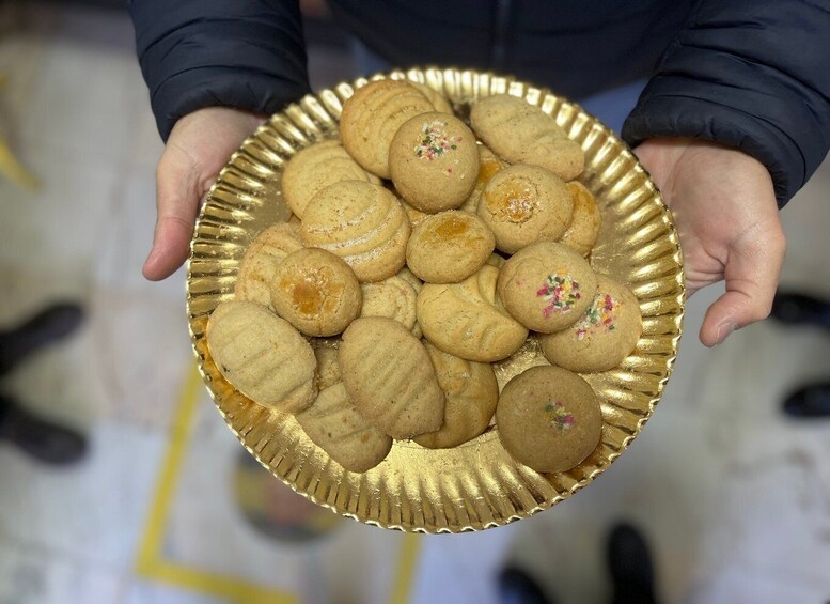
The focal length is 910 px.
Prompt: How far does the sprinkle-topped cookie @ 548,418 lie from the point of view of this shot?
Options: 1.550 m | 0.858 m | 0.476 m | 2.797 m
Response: 0.476 m

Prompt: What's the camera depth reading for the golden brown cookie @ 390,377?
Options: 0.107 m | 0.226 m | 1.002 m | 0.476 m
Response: 0.476 m

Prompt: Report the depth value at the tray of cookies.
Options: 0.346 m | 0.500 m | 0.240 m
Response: 0.500 m

